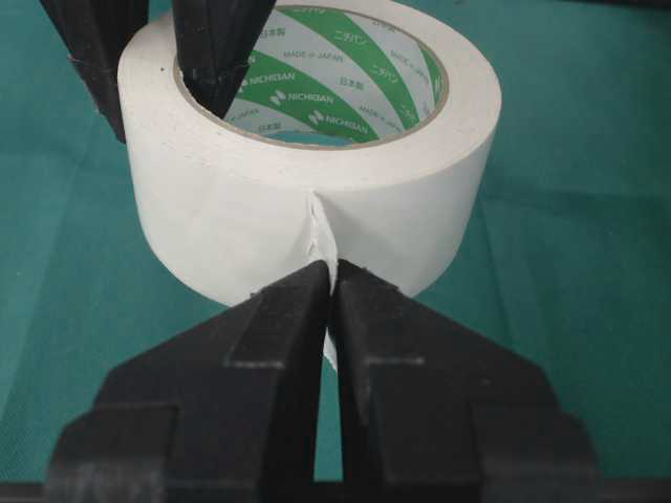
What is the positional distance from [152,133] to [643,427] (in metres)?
0.29

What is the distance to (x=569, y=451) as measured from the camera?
7.4 cm

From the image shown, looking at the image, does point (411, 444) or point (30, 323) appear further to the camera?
point (30, 323)

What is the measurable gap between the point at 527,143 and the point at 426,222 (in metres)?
0.34

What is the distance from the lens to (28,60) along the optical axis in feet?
1.48

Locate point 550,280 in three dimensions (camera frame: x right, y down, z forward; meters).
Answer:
(0.123, 0.011, 0.384)

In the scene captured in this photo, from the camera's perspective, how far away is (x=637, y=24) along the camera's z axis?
0.58 meters

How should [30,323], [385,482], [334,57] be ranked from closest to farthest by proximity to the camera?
1. [385,482]
2. [334,57]
3. [30,323]

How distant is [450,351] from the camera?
0.309ft

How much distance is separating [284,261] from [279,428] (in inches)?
2.45

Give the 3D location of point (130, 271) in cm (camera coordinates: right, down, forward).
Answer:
(-10.4, 0.5, 35.2)

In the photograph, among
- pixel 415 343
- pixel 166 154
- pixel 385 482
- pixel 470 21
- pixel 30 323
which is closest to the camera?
pixel 385 482

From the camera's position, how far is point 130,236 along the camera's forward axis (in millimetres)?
367

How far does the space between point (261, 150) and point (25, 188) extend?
289 millimetres

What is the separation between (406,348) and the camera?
0.322 feet

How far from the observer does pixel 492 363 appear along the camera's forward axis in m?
0.09

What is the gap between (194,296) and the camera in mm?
348

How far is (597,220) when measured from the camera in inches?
16.49

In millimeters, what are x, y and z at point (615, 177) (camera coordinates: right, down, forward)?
(186, -55, 447)

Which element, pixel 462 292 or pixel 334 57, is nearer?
pixel 334 57

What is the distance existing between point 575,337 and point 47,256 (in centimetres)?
27.9

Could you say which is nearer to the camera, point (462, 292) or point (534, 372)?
point (534, 372)
